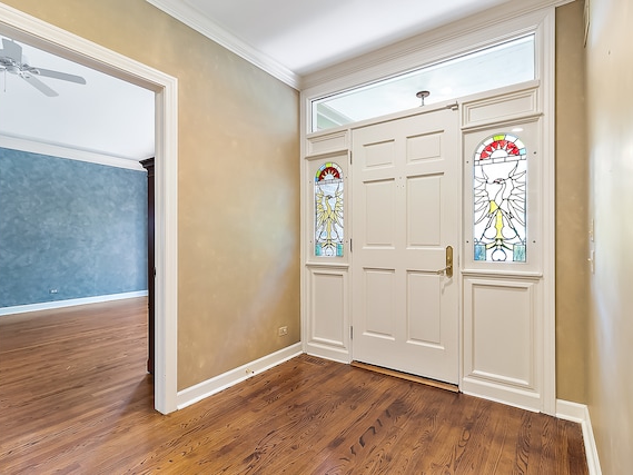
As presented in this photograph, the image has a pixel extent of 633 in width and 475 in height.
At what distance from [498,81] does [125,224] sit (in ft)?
23.0

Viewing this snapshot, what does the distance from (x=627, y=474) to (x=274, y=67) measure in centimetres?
347

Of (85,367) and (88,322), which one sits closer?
(85,367)

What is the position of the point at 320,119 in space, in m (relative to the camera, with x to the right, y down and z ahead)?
(0.04, -1.26, 3.58)

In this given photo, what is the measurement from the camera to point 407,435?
209cm

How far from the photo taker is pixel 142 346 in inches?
149

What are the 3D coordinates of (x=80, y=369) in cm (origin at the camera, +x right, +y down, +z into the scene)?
(-221, 124, 307)

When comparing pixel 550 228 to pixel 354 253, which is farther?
pixel 354 253

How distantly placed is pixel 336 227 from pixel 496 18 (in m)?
2.10

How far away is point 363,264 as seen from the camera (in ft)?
10.5

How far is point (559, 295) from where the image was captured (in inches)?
91.3

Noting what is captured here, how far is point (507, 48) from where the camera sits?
8.46ft

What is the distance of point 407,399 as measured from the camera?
8.35 feet

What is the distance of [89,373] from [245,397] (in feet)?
5.15

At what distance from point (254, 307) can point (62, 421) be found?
153 cm

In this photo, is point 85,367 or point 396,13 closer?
point 396,13

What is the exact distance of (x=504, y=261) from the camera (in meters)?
2.54

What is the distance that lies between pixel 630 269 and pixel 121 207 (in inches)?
304

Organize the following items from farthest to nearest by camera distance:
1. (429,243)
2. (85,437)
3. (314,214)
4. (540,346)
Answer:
1. (314,214)
2. (429,243)
3. (540,346)
4. (85,437)

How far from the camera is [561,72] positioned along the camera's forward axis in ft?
7.59

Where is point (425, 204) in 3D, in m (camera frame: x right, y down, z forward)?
(0.92, -0.28, 2.86)

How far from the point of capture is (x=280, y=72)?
129 inches

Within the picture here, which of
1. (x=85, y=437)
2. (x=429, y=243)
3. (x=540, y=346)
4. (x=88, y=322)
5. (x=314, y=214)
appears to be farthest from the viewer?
(x=88, y=322)
